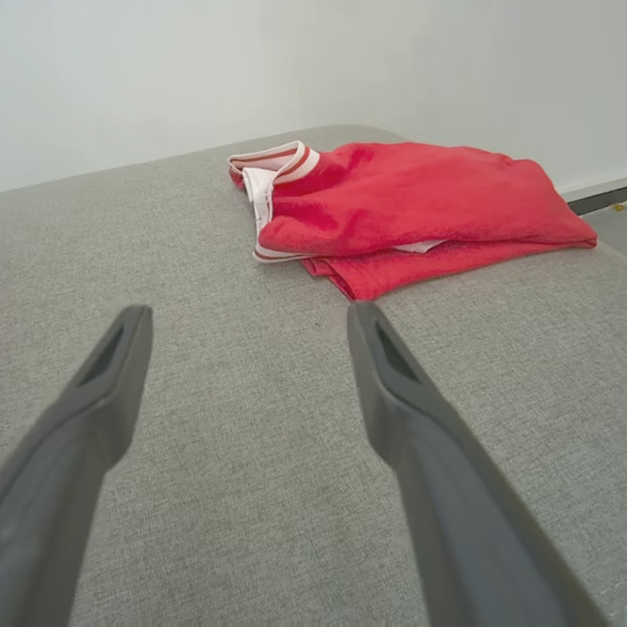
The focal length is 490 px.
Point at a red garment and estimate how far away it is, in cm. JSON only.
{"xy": [361, 199], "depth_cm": 28.2}
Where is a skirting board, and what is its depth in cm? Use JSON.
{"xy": [588, 189], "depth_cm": 90.2}
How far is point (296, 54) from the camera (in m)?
0.647
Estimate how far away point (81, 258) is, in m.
0.327
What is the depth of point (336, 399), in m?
0.226
